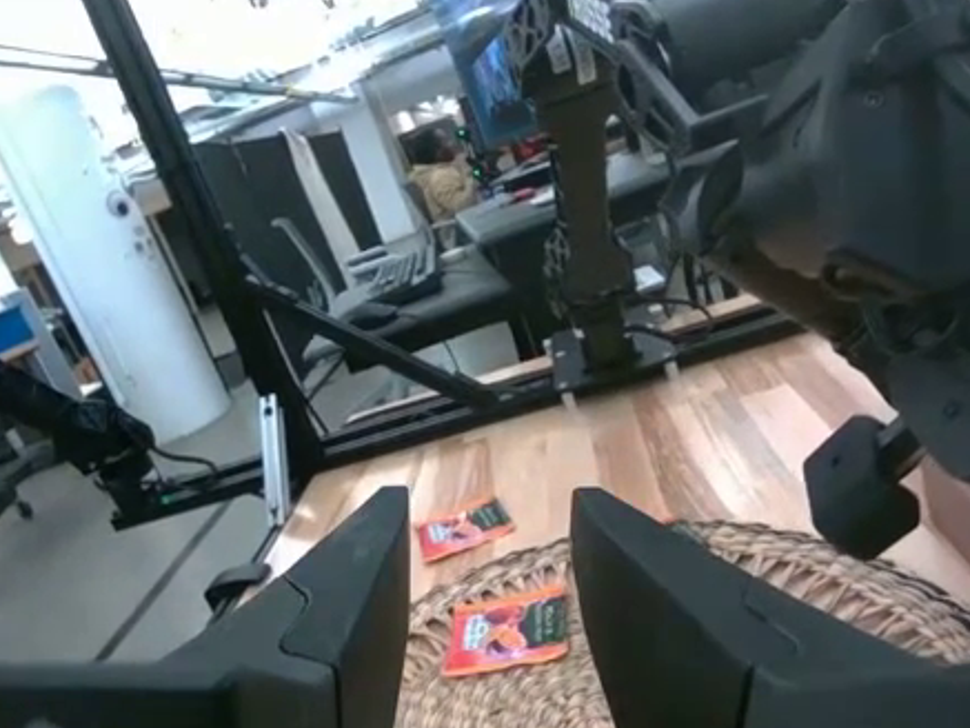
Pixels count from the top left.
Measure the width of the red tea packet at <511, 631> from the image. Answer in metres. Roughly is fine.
0.07 m
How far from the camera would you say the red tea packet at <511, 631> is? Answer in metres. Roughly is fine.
0.43 m
